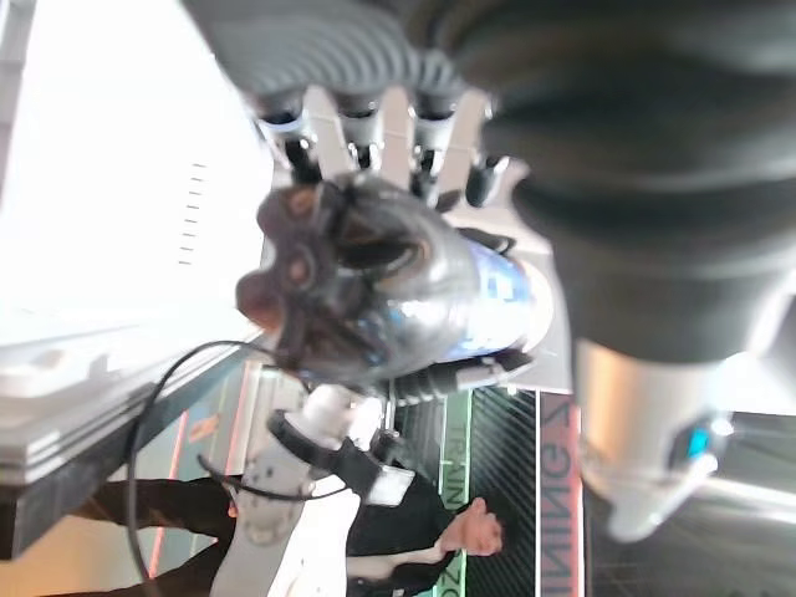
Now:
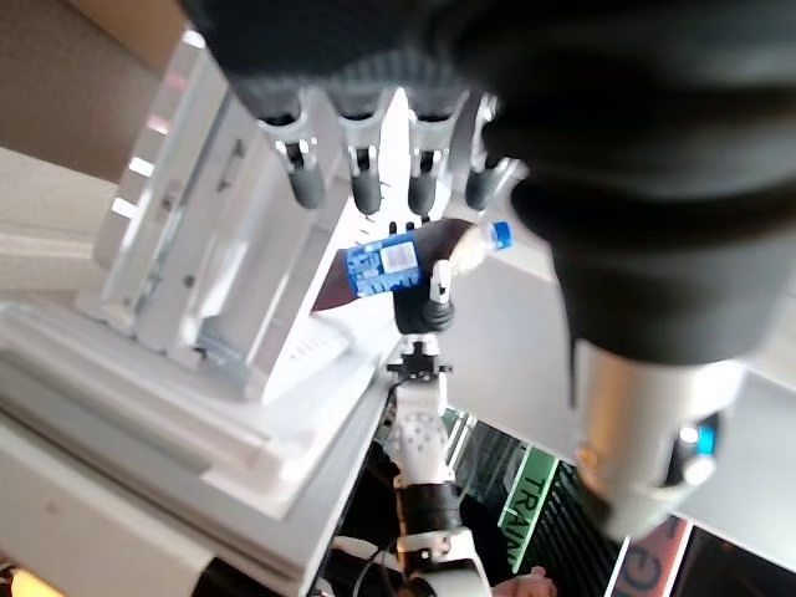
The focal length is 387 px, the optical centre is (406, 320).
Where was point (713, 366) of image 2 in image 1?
on the gripper
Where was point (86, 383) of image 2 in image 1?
out of view
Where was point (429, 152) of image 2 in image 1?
on the gripper
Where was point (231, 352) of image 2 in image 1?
out of view
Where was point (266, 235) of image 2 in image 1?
out of view
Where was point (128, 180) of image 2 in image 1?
out of view
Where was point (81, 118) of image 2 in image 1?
out of view
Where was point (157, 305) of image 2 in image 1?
out of view
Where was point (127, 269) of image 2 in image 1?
out of view
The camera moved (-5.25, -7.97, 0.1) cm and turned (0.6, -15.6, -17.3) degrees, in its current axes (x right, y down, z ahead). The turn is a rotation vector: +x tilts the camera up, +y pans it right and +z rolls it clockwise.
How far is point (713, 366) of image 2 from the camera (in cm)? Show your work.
Same point in image 1: it moves with the camera, so can't triangulate
Depth by eye ~ 6.8 cm
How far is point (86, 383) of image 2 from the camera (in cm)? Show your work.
Same point in image 1: out of view, so can't triangulate
Depth by eye ~ 19.4 cm
